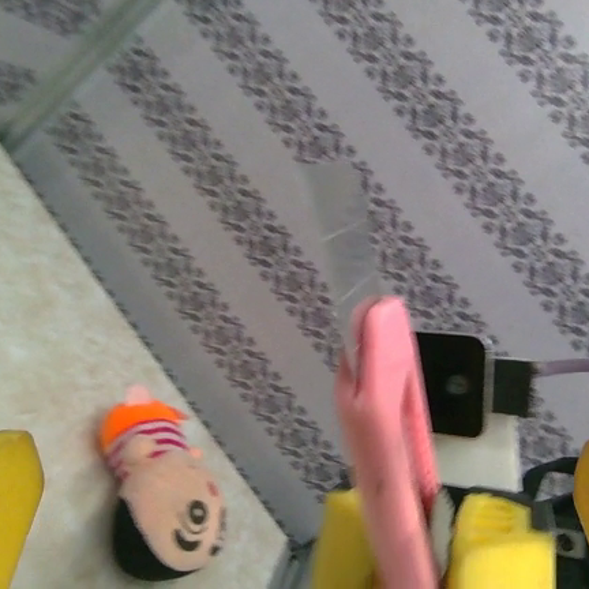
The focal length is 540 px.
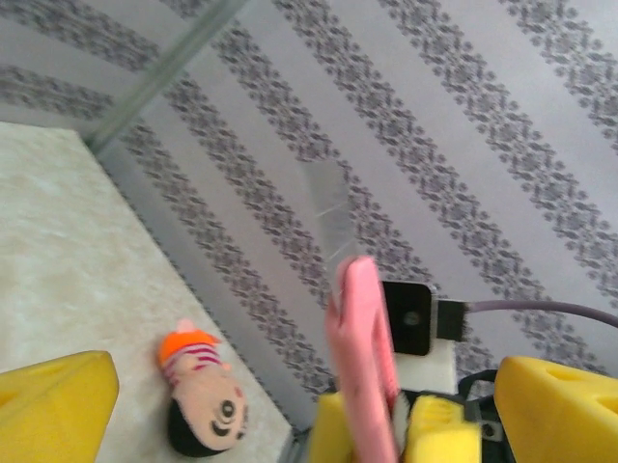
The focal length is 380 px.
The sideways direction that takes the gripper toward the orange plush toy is left.
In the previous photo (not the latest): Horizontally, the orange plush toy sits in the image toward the left.
